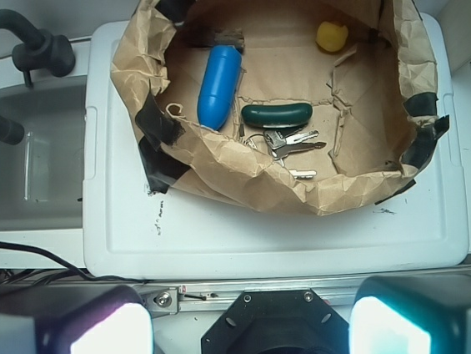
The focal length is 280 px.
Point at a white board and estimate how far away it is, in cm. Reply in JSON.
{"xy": [263, 238], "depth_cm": 28.2}
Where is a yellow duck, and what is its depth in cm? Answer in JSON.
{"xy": [331, 37], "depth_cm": 28.0}
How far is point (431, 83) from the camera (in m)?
0.19
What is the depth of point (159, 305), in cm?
27.6
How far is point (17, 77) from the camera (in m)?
0.31
